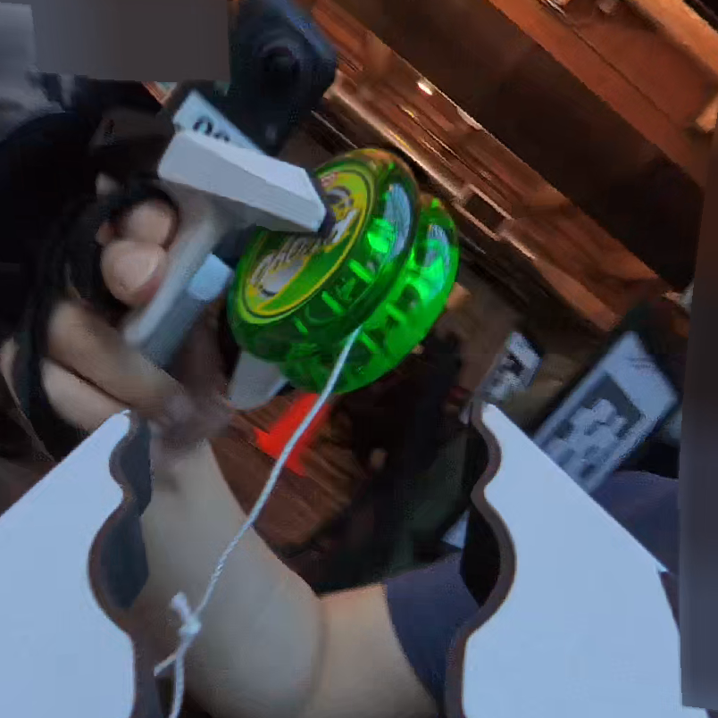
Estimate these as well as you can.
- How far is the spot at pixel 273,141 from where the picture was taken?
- approx. 12.3 in
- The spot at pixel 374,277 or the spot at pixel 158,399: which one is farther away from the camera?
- the spot at pixel 158,399
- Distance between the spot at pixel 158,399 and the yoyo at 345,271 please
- approx. 4.6 in
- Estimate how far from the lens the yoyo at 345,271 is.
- approx. 6.4 in
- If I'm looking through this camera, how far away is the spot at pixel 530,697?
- approx. 2.8 in
